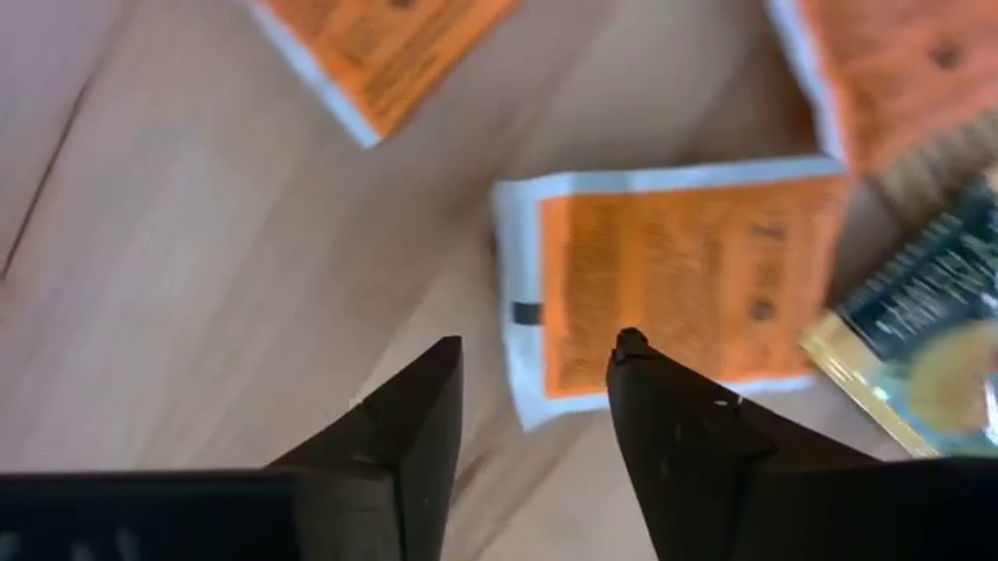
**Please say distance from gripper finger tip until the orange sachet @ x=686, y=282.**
Roughly 4.1 cm.

